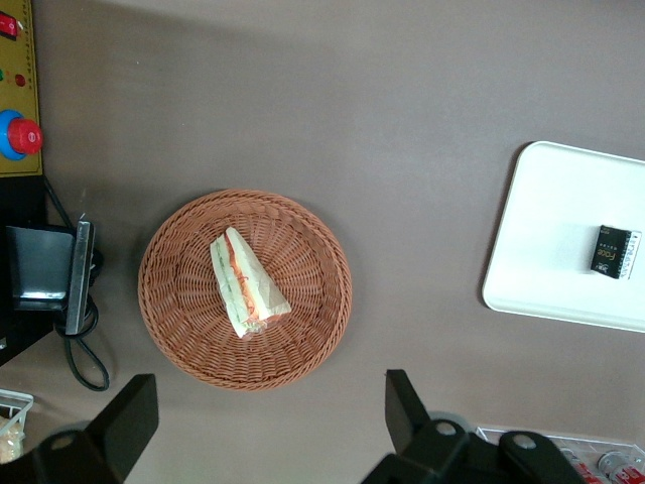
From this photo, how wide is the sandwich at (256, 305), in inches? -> It measures about 2.7 inches.
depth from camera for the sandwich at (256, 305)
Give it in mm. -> Maybe 510 millimeters.
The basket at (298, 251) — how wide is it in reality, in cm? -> I'd say 28.9 centimeters.
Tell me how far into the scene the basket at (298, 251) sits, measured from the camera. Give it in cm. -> That's 57.3 centimeters.
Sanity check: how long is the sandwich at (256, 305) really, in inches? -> close to 5.5 inches
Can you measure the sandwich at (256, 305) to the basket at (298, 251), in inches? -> roughly 4.2 inches
